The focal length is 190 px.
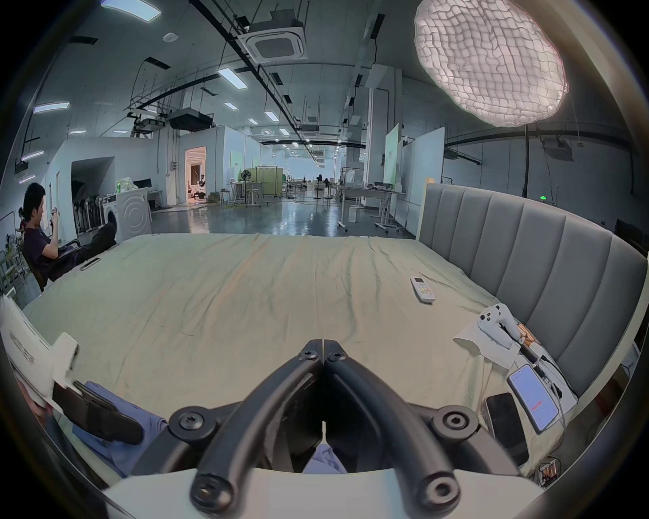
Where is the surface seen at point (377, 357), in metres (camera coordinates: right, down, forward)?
(0.098, 0.184, 0.323)

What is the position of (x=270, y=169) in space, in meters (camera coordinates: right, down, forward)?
(-1.916, -3.187, 6.157)

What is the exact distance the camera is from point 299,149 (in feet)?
20.503

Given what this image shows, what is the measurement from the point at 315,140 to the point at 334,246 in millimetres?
7006

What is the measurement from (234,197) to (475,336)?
22.361ft

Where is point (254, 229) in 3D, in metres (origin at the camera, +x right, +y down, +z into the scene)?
(-1.209, -0.512, 3.120)

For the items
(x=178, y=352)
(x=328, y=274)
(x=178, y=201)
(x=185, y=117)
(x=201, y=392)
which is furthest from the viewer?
(x=178, y=201)

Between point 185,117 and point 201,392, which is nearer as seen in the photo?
point 201,392

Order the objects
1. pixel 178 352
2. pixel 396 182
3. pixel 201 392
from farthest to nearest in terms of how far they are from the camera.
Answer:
pixel 396 182 > pixel 178 352 > pixel 201 392

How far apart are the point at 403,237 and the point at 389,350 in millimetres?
3055

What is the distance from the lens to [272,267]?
0.647 meters

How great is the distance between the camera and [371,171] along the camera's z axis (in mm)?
5283

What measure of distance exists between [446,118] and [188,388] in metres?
9.161

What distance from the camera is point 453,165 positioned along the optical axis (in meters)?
6.495

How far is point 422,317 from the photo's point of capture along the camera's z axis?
0.429 meters

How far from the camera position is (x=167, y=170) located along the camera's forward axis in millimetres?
4974

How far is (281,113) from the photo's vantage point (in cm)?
605.9

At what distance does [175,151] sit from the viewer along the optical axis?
5056 mm

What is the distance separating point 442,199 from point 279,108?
745.6 cm

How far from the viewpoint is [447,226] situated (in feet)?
2.522

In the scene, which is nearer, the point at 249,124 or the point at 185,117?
the point at 185,117

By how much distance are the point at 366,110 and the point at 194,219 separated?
6.468 m
